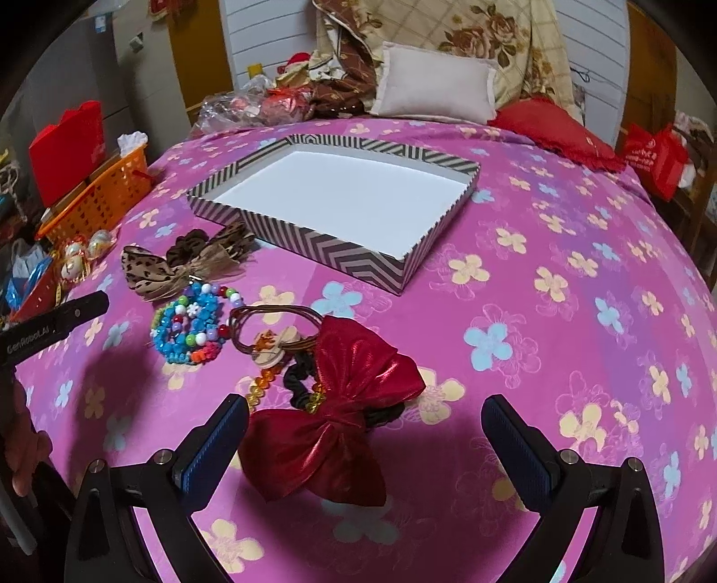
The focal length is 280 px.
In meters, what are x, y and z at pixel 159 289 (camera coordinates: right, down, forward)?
(-0.189, -0.028, 0.208)

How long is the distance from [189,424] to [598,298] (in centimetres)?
36.1

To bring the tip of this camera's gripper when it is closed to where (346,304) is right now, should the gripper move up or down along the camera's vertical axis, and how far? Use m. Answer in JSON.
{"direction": "up", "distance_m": 0.047}

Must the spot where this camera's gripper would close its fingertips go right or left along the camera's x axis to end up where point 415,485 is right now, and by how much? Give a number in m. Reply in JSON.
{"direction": "right", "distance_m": 0.029}

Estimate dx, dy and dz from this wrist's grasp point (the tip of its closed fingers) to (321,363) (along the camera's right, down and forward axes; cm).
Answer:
(-2.2, -1.2, 1.8)

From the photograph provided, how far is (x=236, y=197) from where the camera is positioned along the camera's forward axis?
335 mm

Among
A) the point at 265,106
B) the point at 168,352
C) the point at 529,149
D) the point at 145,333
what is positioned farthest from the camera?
the point at 265,106

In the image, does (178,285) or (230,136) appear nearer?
(178,285)

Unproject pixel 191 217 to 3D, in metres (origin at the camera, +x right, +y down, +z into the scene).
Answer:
(-0.246, -0.146, 0.326)

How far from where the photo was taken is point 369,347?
0.149 metres

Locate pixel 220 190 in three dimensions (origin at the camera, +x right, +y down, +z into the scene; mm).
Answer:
(-208, -191, 341)

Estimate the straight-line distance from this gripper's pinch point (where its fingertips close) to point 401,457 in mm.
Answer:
47

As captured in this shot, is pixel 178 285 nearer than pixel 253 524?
No

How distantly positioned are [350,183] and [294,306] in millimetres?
205

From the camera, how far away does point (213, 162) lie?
481 mm

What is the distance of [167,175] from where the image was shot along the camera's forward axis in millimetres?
490

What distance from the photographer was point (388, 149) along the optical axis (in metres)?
0.338

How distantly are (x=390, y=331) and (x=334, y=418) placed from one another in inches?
3.13

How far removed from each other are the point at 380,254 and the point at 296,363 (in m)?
0.090

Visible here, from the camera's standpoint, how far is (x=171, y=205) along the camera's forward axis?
34.4 cm

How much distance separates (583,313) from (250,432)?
26.6 cm

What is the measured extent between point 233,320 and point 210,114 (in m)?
0.872

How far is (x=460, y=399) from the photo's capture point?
0.156 m

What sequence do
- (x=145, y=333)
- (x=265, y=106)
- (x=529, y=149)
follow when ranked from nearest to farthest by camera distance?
(x=145, y=333) → (x=529, y=149) → (x=265, y=106)

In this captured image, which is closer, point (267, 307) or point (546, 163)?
point (267, 307)

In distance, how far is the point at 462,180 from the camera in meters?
0.310

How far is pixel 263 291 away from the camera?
0.222m
